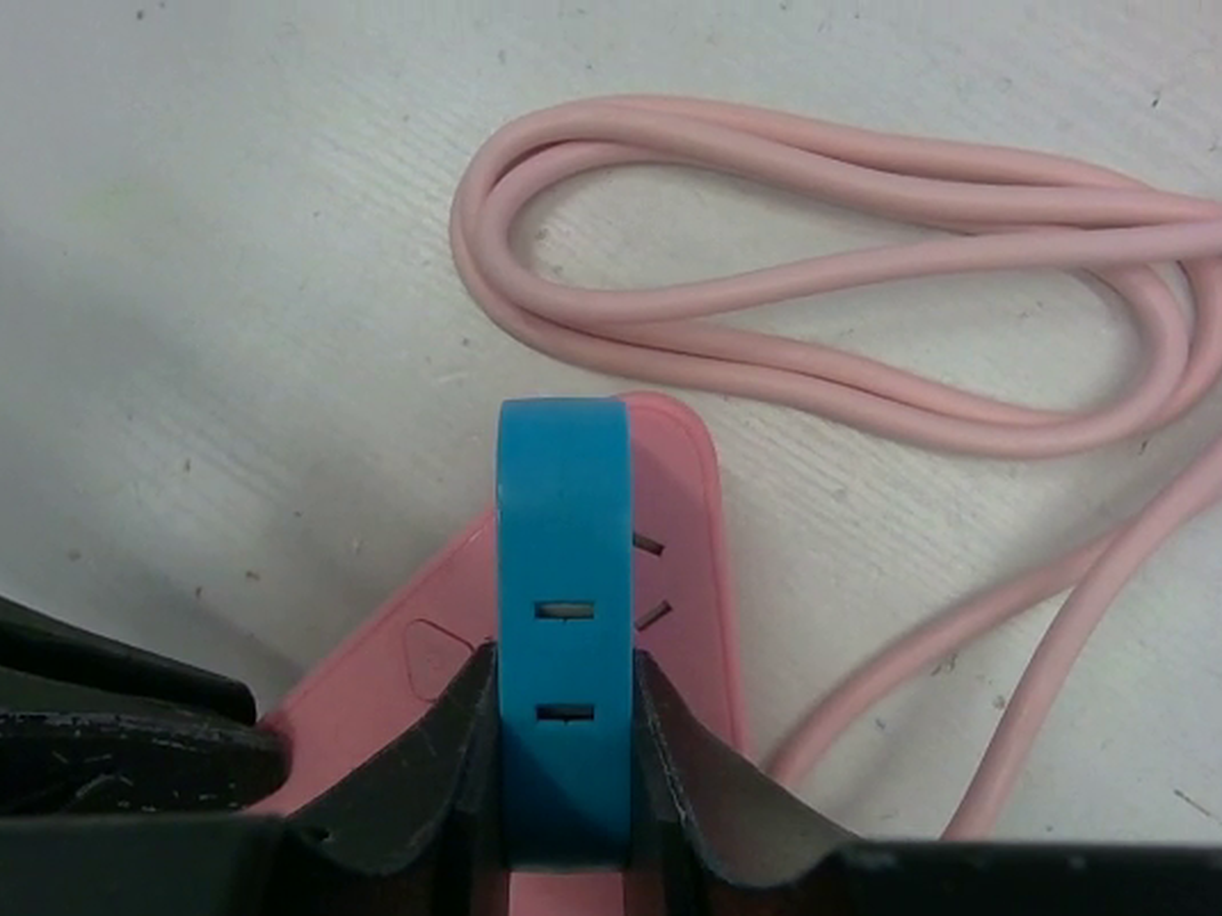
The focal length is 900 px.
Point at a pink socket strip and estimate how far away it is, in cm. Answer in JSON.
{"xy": [1022, 211], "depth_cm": 19.6}
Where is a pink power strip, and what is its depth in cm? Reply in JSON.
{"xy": [391, 668], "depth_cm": 16.9}
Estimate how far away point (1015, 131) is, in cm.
19.8
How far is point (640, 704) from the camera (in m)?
0.116
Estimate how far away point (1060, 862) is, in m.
0.034
